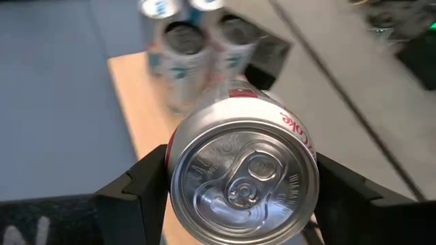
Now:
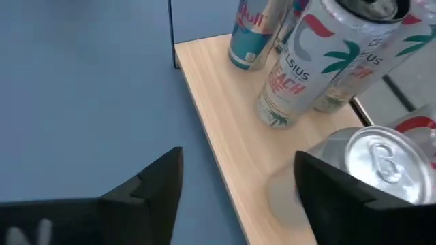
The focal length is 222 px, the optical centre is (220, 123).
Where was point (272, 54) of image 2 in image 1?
hidden
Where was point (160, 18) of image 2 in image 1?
[102, 35]
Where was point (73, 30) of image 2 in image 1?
[29, 45]
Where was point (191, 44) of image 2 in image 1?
[120, 58]
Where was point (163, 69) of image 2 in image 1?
[102, 75]
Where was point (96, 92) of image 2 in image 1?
[47, 93]
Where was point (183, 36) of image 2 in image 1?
[120, 50]
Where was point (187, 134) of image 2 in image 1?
[118, 123]
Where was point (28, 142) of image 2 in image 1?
out of view
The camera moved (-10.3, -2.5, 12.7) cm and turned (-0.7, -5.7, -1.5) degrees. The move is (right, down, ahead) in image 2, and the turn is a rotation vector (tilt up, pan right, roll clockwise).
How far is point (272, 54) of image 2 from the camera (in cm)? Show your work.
Same point in image 1: hidden, so can't triangulate
Estimated depth: about 30.8 cm
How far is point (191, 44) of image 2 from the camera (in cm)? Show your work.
Same point in image 1: (120, 58)
Lens distortion: small
Without the rotation = (120, 58) rotated by (0.7, 5.7, 1.5) degrees = (147, 55)
Parallax in x = 147 - 191 = -44 px
Pixels from centre = 147 - 220 = -73 px
Depth = (focal length * move right - pixels from centre * move ahead) / parallax = (222 * (-10.3) - (-73) * 12.7) / (-44) = (-2286.6 - (-927.1)) / (-44) = -1359.5 / (-44) = 30.9 cm
